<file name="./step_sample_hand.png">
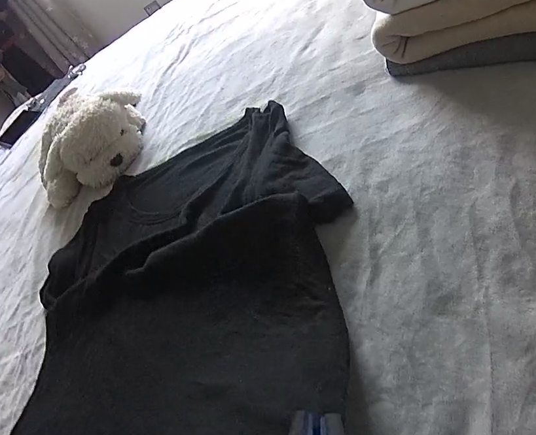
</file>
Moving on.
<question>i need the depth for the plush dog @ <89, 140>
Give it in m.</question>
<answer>~0.682 metres</answer>
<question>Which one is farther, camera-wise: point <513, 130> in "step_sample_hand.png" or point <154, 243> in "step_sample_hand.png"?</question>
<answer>point <154, 243> in "step_sample_hand.png"</answer>
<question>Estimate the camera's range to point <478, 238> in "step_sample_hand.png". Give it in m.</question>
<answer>~0.302 metres</answer>
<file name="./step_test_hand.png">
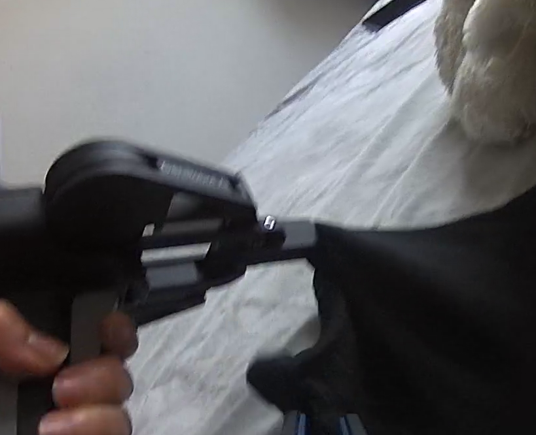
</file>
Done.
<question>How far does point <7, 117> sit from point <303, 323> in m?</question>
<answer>~1.486 metres</answer>
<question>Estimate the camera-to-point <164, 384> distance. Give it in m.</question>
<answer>~0.338 metres</answer>
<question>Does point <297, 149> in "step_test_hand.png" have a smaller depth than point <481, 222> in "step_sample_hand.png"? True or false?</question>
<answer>false</answer>
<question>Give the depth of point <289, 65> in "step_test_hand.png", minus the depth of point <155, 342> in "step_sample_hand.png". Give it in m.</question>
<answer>1.544 metres</answer>
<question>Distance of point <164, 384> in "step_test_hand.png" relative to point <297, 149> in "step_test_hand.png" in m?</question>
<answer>~0.384 metres</answer>
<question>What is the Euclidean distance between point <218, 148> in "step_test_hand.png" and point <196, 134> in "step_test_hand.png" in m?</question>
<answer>~0.096 metres</answer>
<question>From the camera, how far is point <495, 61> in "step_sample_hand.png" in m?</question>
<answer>~0.421 metres</answer>
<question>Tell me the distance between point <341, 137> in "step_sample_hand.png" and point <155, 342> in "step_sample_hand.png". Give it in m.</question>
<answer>~0.257 metres</answer>
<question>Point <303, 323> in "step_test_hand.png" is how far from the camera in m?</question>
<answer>~0.255 metres</answer>
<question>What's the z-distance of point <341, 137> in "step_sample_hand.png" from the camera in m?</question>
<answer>~0.463 metres</answer>
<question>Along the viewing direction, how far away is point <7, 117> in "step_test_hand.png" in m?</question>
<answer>~1.396 metres</answer>
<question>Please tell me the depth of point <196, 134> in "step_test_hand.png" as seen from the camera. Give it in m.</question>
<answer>~1.711 metres</answer>
